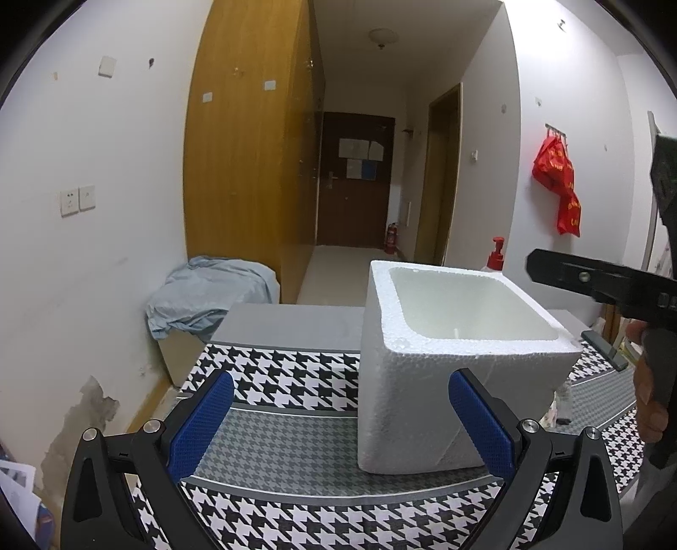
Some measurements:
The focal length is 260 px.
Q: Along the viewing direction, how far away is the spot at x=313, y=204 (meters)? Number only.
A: 3.13
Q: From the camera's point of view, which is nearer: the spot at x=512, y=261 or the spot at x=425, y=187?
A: spot at x=512, y=261
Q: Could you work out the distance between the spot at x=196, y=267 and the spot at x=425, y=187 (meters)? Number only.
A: 2.36
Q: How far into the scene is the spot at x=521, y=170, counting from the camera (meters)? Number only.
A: 1.06
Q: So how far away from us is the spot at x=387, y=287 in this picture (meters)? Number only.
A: 0.23
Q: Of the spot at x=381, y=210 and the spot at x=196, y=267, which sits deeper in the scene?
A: spot at x=381, y=210
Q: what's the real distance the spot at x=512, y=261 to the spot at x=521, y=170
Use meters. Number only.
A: 0.54
